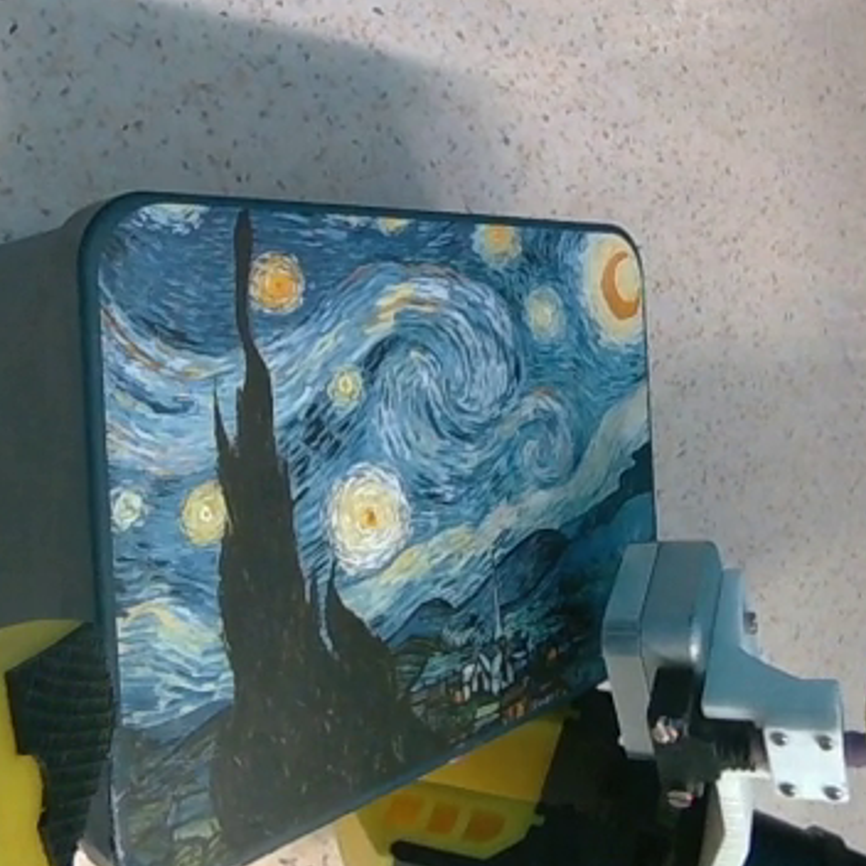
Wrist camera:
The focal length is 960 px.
The fingertips would draw even with the box at (375, 473) after a forward move of 104 millimeters.
With respect to the gripper tips, the lateral displacement of the box at (375, 473) is 24 millimeters left.
